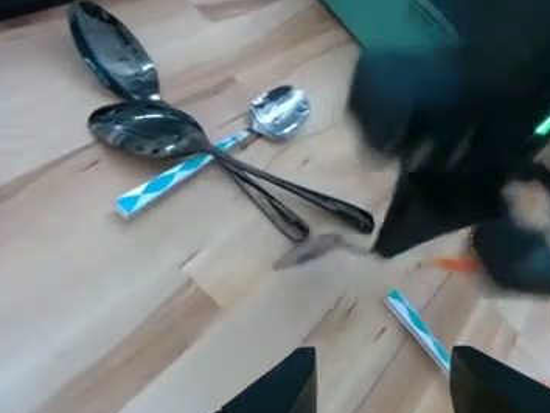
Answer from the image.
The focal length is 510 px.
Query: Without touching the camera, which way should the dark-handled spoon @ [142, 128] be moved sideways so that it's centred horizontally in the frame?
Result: right
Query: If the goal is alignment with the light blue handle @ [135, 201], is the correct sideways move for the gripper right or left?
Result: left
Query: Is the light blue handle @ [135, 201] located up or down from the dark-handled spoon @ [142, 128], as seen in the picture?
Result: down
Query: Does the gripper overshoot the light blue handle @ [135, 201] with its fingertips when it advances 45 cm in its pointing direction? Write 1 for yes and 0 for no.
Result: 1
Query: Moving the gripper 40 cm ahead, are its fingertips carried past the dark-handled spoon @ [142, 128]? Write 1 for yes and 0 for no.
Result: 1
